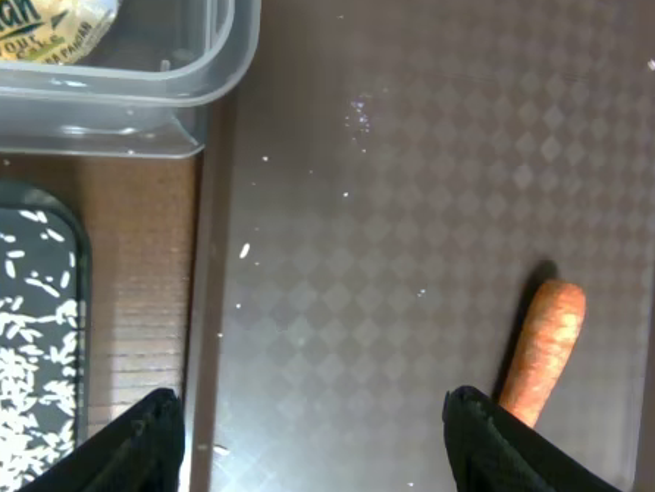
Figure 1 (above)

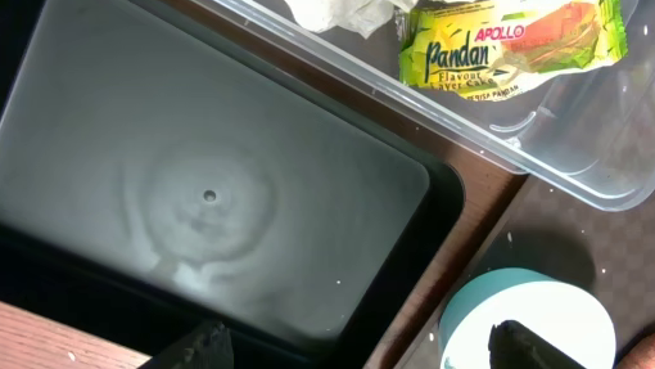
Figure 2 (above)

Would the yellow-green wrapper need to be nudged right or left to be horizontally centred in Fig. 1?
right
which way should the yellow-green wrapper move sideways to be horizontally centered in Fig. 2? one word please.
left
